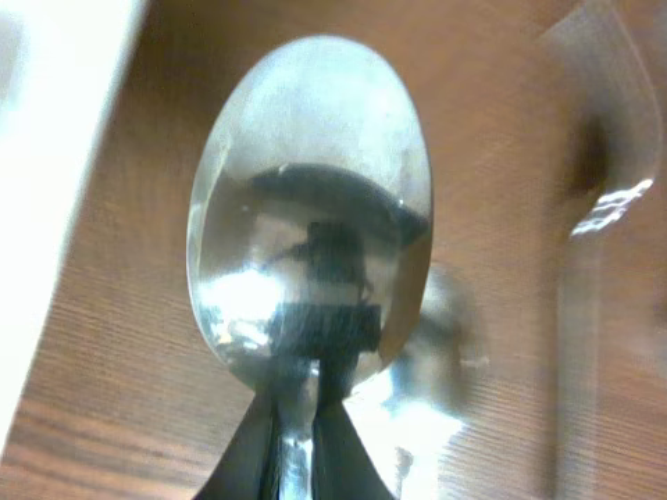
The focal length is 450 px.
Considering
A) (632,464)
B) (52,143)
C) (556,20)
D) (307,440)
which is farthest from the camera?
(632,464)

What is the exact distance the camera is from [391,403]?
7.12 inches

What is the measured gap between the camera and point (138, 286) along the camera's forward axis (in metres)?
0.155

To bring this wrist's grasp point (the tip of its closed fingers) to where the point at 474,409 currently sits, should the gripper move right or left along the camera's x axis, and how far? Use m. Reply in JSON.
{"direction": "right", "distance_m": 0.065}

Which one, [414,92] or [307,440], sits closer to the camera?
[307,440]

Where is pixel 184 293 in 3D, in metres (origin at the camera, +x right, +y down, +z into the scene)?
(-0.054, 0.016, 0.159)

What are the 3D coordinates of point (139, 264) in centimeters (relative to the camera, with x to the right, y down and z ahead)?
(-6.9, 0.5, 15.4)

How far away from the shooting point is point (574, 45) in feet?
0.551

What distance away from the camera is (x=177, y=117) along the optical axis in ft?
0.485

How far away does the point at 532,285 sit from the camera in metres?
0.182

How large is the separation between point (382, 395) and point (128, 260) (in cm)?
10.9

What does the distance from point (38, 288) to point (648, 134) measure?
0.231 m

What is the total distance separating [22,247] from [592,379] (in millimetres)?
226

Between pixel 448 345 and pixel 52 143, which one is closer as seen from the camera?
pixel 52 143

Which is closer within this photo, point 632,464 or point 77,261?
point 77,261

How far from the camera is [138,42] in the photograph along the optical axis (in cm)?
14.1

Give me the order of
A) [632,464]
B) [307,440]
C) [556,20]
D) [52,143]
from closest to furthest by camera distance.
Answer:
[307,440] → [52,143] → [556,20] → [632,464]

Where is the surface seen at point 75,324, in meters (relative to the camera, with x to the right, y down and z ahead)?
(-0.093, 0.027, 0.154)

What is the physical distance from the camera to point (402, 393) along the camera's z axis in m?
0.181

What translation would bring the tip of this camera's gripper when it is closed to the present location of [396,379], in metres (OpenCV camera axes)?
(0.033, 0.016, 0.085)

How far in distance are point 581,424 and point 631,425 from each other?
0.075 ft

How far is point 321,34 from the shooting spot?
0.496 ft

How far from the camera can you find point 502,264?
17.8 centimetres

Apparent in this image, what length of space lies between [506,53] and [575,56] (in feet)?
0.086

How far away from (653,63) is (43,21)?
212mm

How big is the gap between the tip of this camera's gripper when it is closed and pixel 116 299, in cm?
9.3

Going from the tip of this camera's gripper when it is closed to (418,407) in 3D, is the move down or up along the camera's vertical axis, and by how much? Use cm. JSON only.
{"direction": "down", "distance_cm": 2.8}
